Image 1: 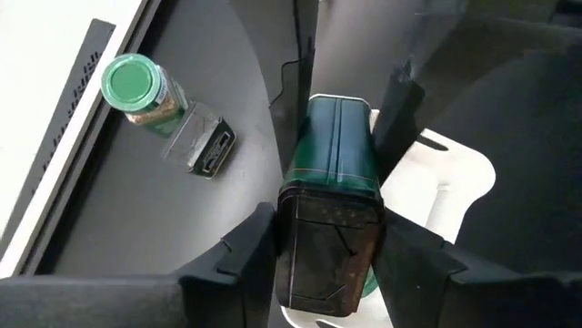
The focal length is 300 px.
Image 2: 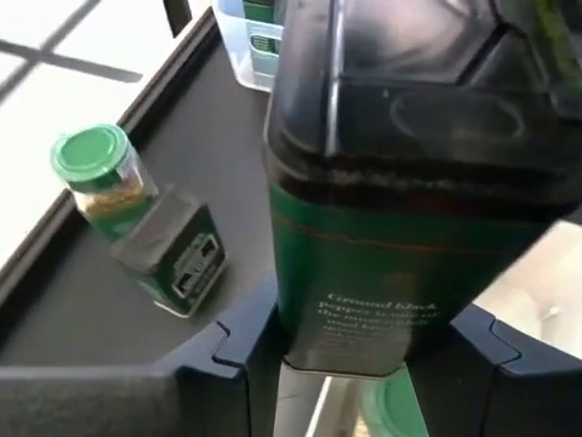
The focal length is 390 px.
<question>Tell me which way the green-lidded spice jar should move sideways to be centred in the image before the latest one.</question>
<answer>right</answer>
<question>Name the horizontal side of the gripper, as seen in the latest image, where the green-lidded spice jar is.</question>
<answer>left</answer>
